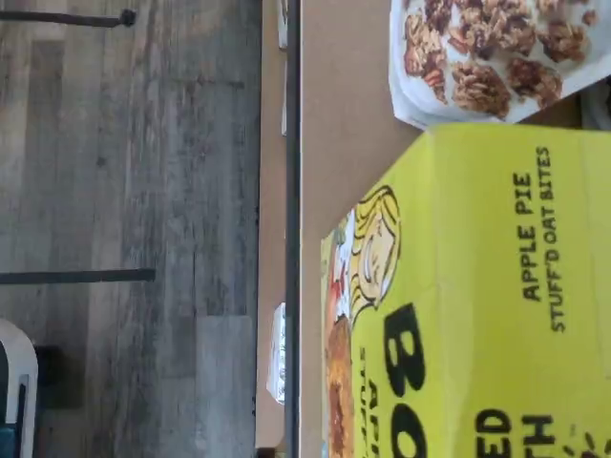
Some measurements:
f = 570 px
I need to know which of the surface at (256, 164) and the surface at (535, 367) is farther from the camera.
Answer: surface at (256, 164)
How far is the surface at (187, 255) from me, looking through this camera? Report lengths in mm.
Answer: 995
depth check: the surface at (43, 176) beyond the surface at (347, 176)?
Answer: yep
I need to know which of the surface at (330, 89) and the surface at (163, 387) is farther from the camera.
Answer: surface at (163, 387)
